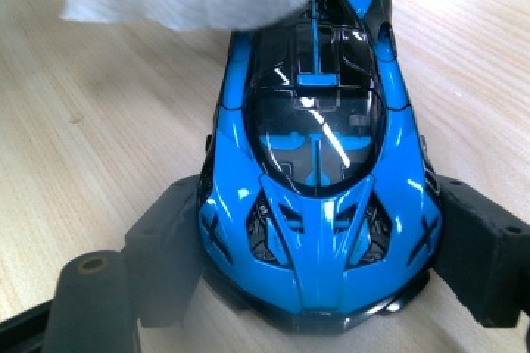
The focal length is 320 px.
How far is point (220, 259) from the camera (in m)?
0.075
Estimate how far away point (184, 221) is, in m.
0.072
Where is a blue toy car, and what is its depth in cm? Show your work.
Location: (318, 193)
Endpoints: (200, 178), (424, 155)
Apparent span = √((424 − 200)² + (178 − 155)²) = 225 px
Physical span ≈ 5.7 cm
Distance from the camera = focal length × physical span / apparent span = 320 × 5.7 / 225 = 8.1 cm
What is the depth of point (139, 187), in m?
0.115
